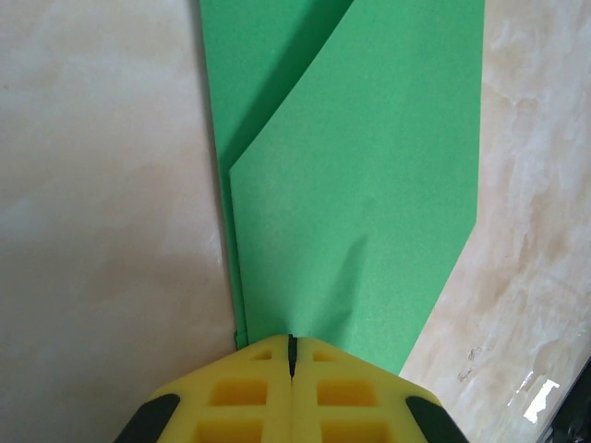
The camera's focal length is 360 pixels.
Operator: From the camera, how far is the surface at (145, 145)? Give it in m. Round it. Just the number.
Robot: 0.07
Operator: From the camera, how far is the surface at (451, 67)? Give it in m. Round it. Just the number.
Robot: 0.11
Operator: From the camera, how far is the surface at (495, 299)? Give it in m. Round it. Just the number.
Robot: 0.17
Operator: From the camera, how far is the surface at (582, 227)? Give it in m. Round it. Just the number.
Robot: 0.22
